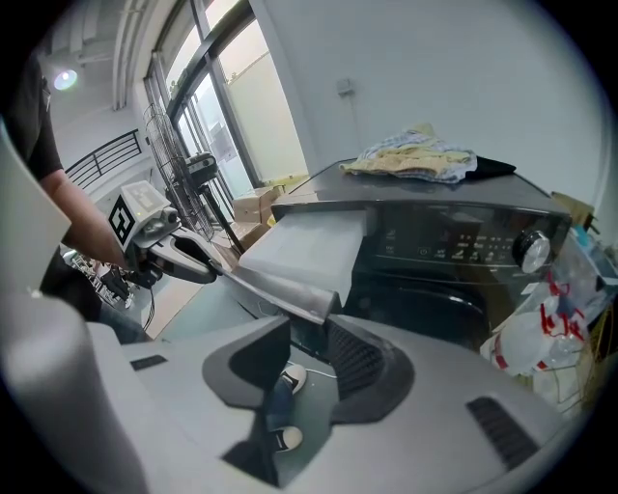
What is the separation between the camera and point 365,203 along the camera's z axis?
19.6cm

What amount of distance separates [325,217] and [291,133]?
1334 millimetres

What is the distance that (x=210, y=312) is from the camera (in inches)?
48.98

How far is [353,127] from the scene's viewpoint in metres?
0.68

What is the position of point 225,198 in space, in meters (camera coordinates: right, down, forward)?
(-1.402, -0.788, 2.196)

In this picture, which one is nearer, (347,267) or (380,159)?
(347,267)

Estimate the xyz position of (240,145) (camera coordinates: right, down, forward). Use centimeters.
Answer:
(-79.2, -116.7, 141.5)

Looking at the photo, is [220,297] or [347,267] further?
[220,297]

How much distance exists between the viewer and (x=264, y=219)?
128.8 centimetres

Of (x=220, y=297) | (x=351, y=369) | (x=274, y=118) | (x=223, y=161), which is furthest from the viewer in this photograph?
(x=223, y=161)

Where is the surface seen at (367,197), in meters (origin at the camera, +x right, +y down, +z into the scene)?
(0.086, -0.070, 0.200)

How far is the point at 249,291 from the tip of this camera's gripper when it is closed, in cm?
5.6

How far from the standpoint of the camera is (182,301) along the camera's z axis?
1.45 meters

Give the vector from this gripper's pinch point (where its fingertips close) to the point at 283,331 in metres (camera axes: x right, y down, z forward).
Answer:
(-0.010, 0.004, -0.020)

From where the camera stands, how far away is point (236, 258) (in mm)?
1129

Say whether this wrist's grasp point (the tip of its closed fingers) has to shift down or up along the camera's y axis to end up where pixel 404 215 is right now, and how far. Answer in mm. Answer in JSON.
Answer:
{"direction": "up", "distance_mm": 93}

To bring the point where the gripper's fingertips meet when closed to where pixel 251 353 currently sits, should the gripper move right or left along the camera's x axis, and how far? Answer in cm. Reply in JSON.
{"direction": "left", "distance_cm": 2.2}

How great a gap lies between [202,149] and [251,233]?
1.87 metres

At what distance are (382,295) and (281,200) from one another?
28.1 centimetres

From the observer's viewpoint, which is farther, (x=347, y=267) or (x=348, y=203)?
(x=348, y=203)

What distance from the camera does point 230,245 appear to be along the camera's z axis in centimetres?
109.9

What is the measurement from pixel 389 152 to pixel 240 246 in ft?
3.01

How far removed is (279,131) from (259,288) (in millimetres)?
1550

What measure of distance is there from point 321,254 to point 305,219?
121 mm

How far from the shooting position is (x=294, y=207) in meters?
0.28

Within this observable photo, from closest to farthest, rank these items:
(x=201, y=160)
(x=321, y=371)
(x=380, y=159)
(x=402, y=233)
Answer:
1. (x=402, y=233)
2. (x=380, y=159)
3. (x=201, y=160)
4. (x=321, y=371)

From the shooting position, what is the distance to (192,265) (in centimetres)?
17.9
